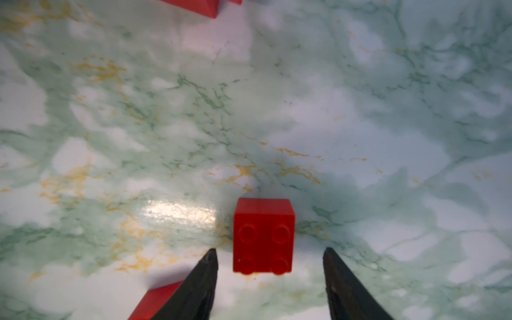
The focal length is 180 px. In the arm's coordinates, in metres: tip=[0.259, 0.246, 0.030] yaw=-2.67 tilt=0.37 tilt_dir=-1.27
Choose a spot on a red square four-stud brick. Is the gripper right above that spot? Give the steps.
Red square four-stud brick: pixel (263, 235)
Where the gripper would land: (267, 258)
Gap right in the image ≈ -0.002 m
Gap up in the image ≈ 0.013 m
Image right, in the arm's axes = (cos(yaw), sin(yaw)) = (cos(-2.67), sin(-2.67)) = (-0.891, -0.454)
Image up, in the arm's axes = (-sin(yaw), cos(yaw)) = (0.454, -0.891)
Move = gap right × image right + gap up × image up = -0.002 × (-0.891, -0.454) + 0.013 × (0.454, -0.891) = (0.008, -0.011) m
Goal = tip + move = (0.259, 0.246) + (0.008, -0.011) = (0.267, 0.235) m
Length of the move = √(0.008² + (-0.011)²) = 0.014 m
Lined up (within 0.02 m)? 0.014 < 0.02, so yes
